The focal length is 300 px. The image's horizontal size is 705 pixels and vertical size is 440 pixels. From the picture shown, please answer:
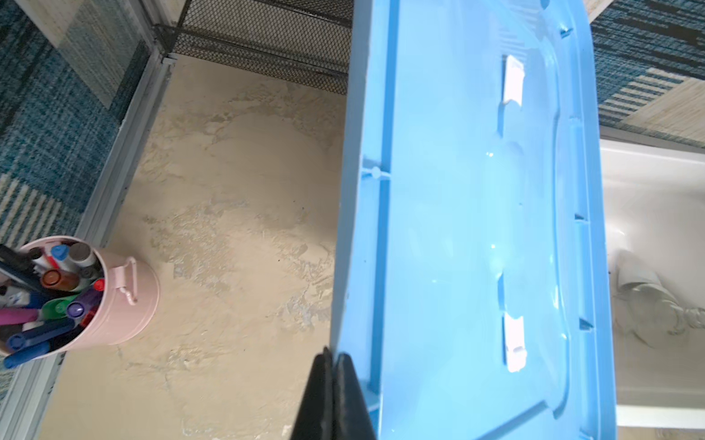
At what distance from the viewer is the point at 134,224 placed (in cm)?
37.5

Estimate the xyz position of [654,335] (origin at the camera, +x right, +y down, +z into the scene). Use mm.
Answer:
(388, 138, 425)

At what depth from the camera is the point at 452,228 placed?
5.54 inches

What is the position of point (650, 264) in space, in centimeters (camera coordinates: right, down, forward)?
(43.5, 5.9, 47.6)

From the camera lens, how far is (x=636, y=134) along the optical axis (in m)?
0.61

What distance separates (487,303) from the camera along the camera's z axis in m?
0.16

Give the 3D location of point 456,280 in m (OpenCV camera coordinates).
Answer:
(0.047, 0.025, 0.142)

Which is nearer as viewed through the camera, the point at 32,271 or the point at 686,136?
the point at 32,271

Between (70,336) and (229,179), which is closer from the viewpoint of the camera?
(70,336)

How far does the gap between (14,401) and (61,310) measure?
0.20m

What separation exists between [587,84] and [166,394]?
0.48 meters

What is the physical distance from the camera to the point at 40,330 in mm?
227

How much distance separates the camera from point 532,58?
0.642 feet

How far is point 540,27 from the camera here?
204 mm

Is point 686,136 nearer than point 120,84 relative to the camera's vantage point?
No

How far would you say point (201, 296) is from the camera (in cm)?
36.9

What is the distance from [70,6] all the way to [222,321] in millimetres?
392

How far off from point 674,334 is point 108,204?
2.459 feet

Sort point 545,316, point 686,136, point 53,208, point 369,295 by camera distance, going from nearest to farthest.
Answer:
point 369,295, point 545,316, point 53,208, point 686,136

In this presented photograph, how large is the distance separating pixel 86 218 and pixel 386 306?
47.3cm

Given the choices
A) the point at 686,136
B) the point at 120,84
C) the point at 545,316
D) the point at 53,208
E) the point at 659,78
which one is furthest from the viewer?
the point at 686,136

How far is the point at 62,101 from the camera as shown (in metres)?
0.34

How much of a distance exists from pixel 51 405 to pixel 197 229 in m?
0.22
